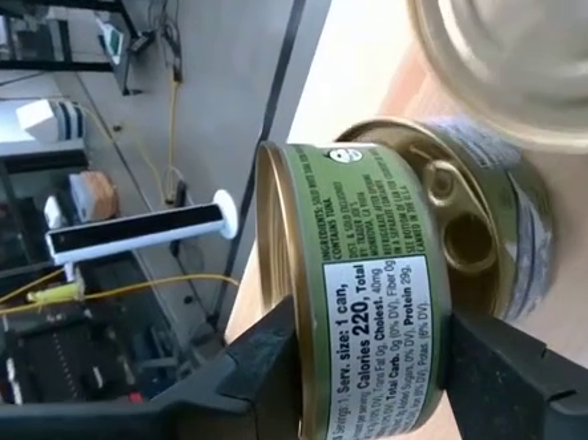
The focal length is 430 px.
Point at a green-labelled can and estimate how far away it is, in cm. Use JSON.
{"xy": [346, 227], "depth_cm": 8.8}
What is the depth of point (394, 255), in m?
0.09
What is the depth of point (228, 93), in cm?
224.1
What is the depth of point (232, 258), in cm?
263.3
